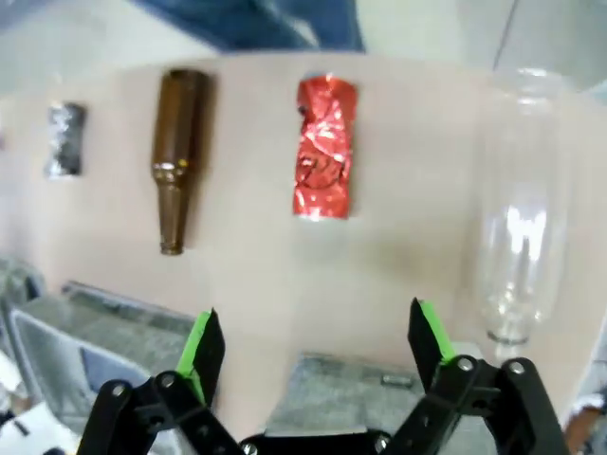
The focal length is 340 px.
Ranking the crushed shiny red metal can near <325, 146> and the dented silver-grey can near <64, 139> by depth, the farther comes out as the dented silver-grey can.
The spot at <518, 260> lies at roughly 28.3 cm from the camera.
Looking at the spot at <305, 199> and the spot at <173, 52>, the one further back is the spot at <173, 52>.
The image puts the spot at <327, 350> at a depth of 34.6 cm.
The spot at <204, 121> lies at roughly 34.9 cm from the camera.
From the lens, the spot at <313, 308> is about 34.3 cm away.
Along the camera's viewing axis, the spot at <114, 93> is 37.8 cm out.
